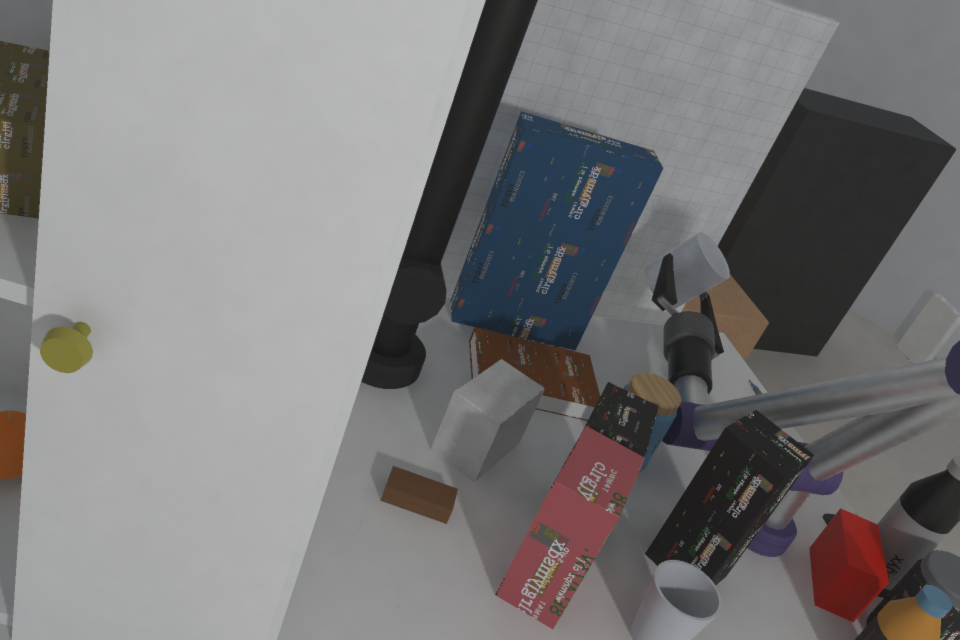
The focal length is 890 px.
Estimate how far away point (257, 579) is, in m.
0.64
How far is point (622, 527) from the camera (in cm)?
102.6
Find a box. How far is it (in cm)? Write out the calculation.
Pixel: (731, 496)
Edges: (693, 478), (761, 527)
Size in the image = sqrt((761 - 693)**2 + (527 - 478)**2) = 84 px
Actual size ~ 8.6 cm
Depth = focal length * actual size / size in the image = 890 * 8.6 / 84 = 91.1 cm
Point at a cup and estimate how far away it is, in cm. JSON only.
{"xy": [684, 596], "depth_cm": 90.2}
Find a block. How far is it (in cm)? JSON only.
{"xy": [847, 565], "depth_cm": 98.7}
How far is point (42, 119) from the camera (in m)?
0.56
